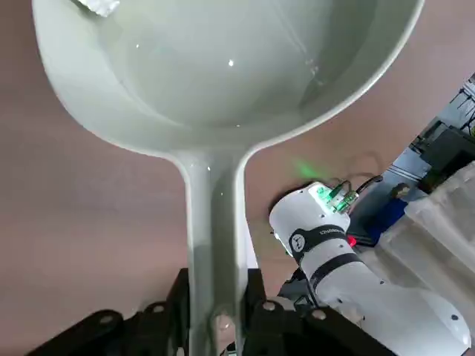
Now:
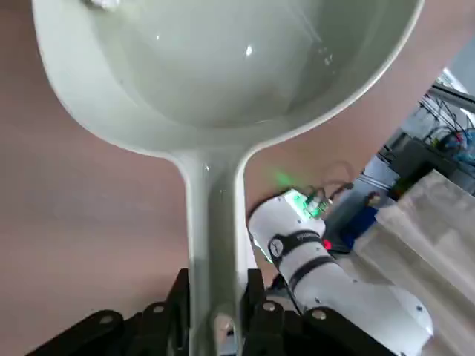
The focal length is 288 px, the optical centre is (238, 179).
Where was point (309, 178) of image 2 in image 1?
[333, 170]
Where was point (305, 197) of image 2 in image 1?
[330, 190]
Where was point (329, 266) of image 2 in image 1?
[354, 265]
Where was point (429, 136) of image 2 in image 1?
[467, 125]
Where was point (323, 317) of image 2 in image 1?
on the gripper
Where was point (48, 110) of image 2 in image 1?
hidden
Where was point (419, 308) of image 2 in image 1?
[455, 318]
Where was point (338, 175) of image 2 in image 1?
[366, 167]
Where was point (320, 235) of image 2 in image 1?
[344, 230]
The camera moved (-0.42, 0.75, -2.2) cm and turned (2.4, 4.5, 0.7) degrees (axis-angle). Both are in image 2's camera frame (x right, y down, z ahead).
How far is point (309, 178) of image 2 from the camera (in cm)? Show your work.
In image 1: (333, 170)
Lens distortion: small
Without the rotation = (333, 170) rotated by (-2.4, -4.5, -0.7) degrees = (308, 181)
Parallax in y = 181 - 178 = 3 px, too small to triangulate
Depth by eye ~ 71.9 cm
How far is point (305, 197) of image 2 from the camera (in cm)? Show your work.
In image 1: (330, 190)
Lens distortion: small
Without the rotation = (330, 190) rotated by (-2.4, -4.5, -0.7) degrees = (306, 201)
Parallax in y = 201 - 197 = 4 px, too small to triangulate
Depth by eye ~ 73.6 cm
